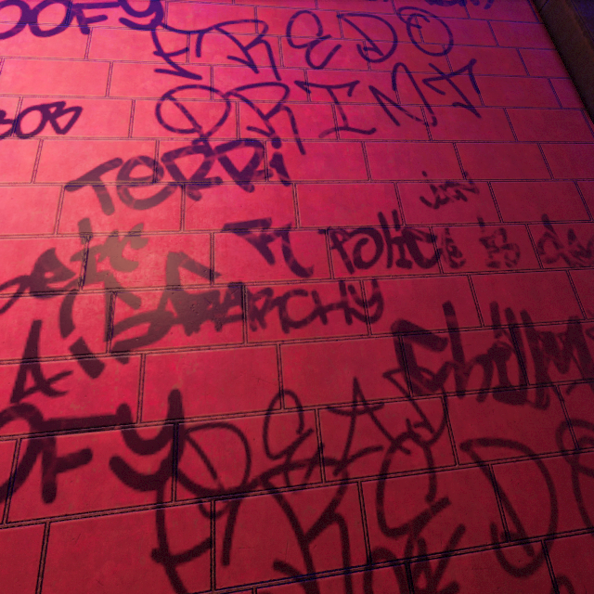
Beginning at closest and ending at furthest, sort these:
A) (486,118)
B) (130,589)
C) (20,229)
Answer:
(130,589)
(20,229)
(486,118)

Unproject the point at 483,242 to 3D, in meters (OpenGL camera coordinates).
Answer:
(1.75, 0.51, -2.80)

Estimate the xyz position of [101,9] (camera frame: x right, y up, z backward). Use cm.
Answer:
(-214, 315, -325)

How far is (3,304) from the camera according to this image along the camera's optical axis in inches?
87.2

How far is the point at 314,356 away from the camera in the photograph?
2318mm

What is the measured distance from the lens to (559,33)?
378 cm

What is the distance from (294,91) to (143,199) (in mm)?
1955

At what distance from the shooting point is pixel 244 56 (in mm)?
3246

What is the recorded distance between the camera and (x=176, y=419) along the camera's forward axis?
82.4 inches

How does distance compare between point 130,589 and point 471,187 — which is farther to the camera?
point 471,187

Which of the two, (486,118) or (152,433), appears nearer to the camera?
(152,433)

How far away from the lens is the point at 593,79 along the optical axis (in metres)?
3.43

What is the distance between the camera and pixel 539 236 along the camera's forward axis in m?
2.88

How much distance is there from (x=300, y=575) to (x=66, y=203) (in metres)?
3.29

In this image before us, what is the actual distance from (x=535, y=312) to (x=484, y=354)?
676mm

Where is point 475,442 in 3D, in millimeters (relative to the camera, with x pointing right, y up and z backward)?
(1346, -1095, -2238)

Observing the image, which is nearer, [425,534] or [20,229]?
[425,534]

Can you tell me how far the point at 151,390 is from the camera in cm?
213

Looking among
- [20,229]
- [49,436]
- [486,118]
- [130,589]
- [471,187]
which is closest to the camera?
[130,589]

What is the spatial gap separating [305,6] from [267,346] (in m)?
4.14

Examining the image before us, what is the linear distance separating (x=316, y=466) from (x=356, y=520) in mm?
423

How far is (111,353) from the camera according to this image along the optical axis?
2186mm

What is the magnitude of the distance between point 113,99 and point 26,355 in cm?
247
